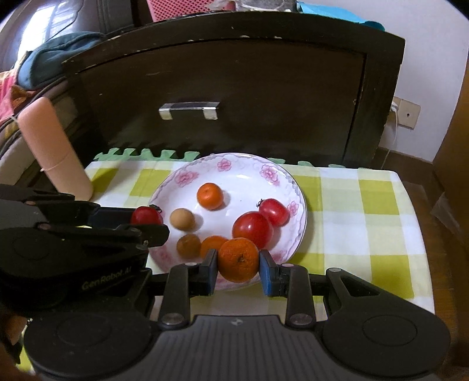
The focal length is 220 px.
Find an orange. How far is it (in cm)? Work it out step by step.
Location: (239, 259)
Opposite edges: (238, 237), (238, 283)
Apparent size = 283 − 237 = 46 px
True size ≈ 3.1 cm
Depth = focal length × true size ÷ apparent size = 220 × 3.1 ÷ 46 = 14.8 cm
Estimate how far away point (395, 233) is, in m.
0.218
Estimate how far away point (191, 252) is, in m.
0.217
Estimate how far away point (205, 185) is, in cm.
26.3
